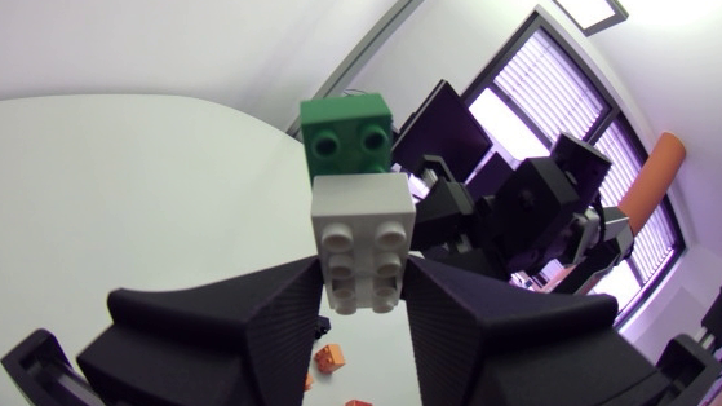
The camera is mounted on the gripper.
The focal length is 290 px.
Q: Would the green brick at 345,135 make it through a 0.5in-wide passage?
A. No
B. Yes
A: A
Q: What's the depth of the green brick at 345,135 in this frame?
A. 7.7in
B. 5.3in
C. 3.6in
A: C
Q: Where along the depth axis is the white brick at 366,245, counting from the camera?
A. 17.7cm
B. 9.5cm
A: B
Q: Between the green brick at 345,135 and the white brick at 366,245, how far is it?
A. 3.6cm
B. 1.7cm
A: A
